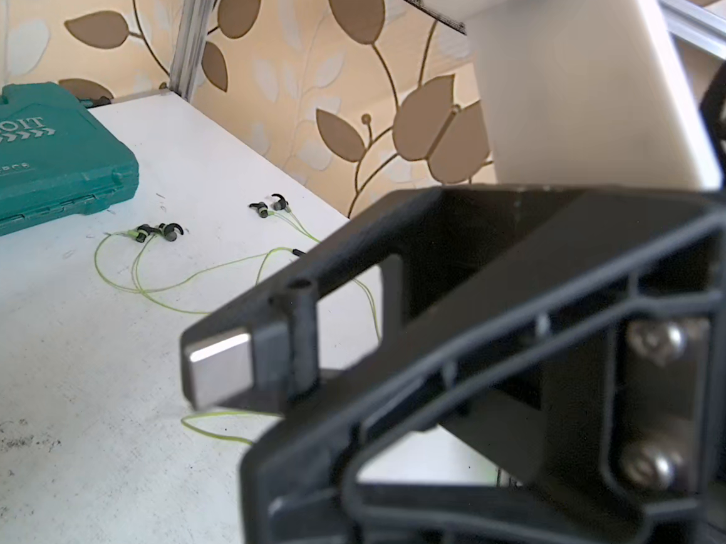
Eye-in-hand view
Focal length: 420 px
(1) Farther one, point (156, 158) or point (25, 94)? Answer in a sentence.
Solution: Looking at point (156, 158) and point (25, 94), the one further back is point (156, 158).
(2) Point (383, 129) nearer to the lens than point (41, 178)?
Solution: no
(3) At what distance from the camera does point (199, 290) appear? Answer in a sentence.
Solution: Point (199, 290) has a depth from the camera of 448 mm.
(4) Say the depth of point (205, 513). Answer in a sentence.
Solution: From the lens, point (205, 513) is about 320 mm away.
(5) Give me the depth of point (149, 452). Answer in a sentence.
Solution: Seen from the camera, point (149, 452) lies at a depth of 323 mm.
